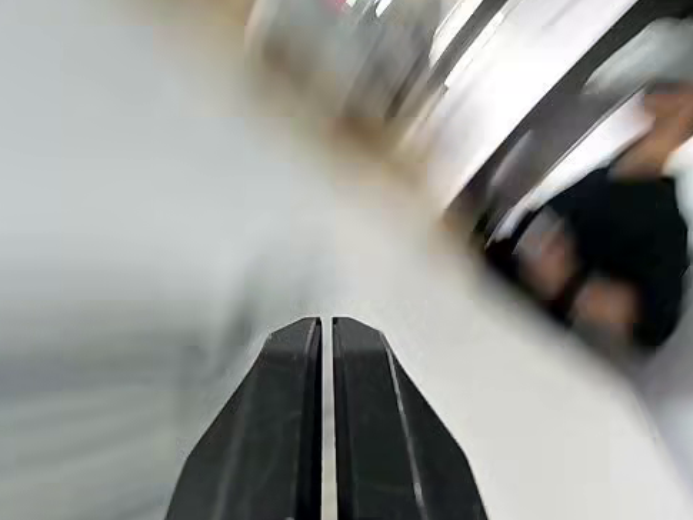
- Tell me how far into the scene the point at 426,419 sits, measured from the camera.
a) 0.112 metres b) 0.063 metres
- b) 0.063 metres
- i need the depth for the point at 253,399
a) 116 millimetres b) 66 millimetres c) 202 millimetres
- b) 66 millimetres
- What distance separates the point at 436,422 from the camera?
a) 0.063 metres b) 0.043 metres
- a) 0.063 metres
